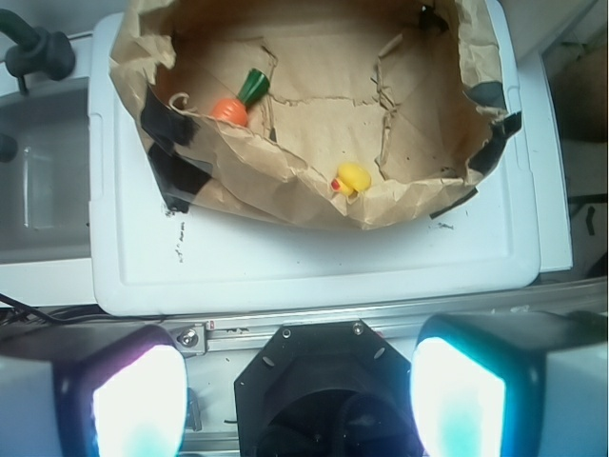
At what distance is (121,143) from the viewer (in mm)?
282

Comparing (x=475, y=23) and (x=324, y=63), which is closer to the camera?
(x=475, y=23)

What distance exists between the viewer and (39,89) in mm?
291

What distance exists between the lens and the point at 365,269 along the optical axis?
0.895ft

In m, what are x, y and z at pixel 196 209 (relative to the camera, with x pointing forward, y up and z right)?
(0.278, 0.021, -0.082)

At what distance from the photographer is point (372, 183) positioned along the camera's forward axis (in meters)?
0.279

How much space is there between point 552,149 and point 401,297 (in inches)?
8.07

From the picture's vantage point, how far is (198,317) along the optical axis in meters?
0.274

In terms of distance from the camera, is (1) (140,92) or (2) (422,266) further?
(2) (422,266)

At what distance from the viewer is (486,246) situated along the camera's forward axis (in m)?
0.274

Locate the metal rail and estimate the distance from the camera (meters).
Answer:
(381,320), 0.270 meters

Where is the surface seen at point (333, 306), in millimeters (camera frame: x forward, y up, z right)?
(273, -63, 38)

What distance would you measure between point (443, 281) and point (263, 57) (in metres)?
0.261

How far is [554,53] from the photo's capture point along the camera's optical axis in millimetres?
264

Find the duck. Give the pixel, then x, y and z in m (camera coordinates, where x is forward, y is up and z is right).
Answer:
[351,178], at (0.267, 0.046, 0.053)

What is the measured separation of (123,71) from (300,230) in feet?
0.567

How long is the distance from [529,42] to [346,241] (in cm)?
24.6

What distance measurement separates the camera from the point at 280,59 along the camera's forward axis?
0.939ft
